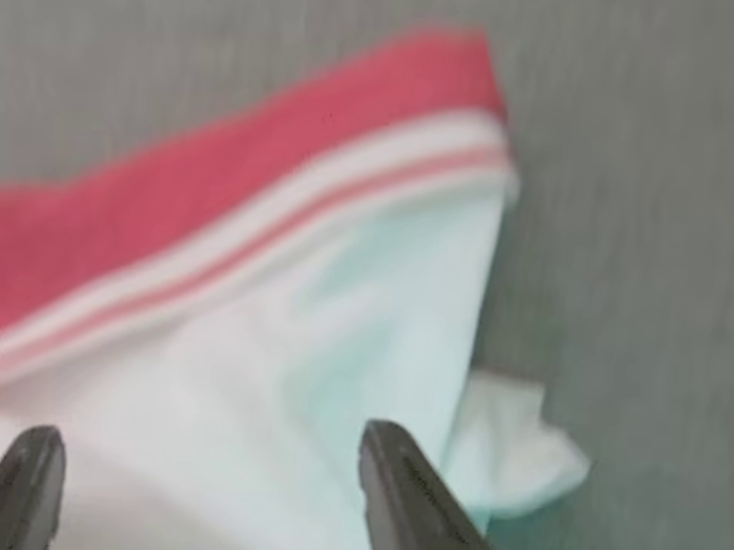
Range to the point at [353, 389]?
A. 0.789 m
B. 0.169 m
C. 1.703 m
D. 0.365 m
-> B
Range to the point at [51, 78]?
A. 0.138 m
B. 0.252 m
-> B
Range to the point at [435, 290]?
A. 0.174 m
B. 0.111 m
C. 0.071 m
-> A
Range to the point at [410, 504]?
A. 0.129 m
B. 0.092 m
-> B
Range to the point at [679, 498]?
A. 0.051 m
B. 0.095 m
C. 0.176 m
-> C
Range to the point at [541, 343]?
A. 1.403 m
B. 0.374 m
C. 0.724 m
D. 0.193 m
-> D
